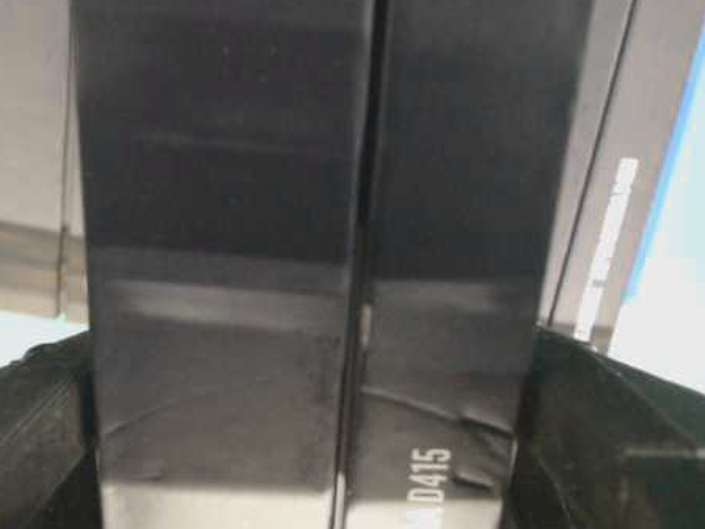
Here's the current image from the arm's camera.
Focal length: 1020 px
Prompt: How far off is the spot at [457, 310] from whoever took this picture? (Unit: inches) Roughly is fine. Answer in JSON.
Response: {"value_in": 4}

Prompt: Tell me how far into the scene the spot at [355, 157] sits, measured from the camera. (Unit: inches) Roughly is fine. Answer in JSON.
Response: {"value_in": 4}

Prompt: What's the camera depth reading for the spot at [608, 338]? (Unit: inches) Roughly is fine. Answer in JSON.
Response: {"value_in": 13}

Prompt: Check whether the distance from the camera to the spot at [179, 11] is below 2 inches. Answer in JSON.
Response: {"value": false}

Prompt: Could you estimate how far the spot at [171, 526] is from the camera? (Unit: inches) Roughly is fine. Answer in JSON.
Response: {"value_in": 5}

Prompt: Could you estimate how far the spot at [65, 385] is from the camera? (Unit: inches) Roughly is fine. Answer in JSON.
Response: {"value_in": 5}

